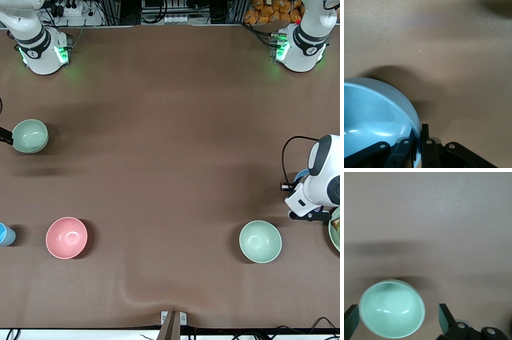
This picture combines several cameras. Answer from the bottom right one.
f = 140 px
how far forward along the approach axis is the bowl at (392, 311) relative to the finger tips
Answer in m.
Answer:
0.157 m
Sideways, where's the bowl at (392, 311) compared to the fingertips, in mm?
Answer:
left by 26 mm
